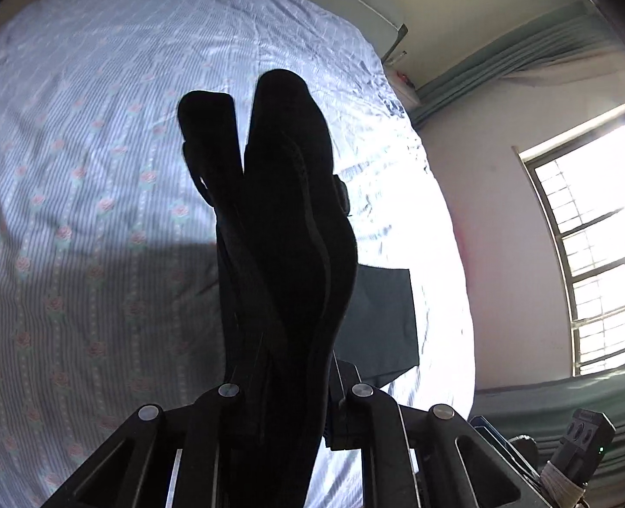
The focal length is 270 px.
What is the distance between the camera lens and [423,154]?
3.089ft

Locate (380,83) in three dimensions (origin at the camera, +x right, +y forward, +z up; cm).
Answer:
(30.8, 97.4, 75.9)

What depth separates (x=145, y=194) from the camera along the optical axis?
28.2 centimetres

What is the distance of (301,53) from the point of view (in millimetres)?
657

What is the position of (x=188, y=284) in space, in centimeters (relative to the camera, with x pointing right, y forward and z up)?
(-14.1, 27.6, -3.4)

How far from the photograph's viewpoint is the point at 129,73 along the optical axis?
0.30m

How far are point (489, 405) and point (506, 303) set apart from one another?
0.68m

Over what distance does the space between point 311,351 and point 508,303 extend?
1.79 meters

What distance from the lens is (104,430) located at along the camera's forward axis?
0.16m

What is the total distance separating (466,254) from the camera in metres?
1.62

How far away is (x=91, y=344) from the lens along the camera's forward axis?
0.617 feet

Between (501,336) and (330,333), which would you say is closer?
(330,333)

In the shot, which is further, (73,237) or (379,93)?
(379,93)

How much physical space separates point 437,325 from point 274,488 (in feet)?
2.10

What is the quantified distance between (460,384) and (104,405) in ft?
2.71

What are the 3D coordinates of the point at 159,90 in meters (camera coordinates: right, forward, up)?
(-0.250, 0.331, 0.284)

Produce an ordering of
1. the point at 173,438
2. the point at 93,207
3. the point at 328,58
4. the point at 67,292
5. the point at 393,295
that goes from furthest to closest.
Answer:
the point at 328,58, the point at 393,295, the point at 93,207, the point at 67,292, the point at 173,438

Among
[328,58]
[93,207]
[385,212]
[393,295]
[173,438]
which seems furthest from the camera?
[328,58]

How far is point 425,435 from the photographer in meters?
0.06

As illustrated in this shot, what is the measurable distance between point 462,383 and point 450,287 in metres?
0.30

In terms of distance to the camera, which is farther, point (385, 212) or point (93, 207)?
point (385, 212)

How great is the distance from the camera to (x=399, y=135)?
845mm

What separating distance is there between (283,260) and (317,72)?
783 millimetres
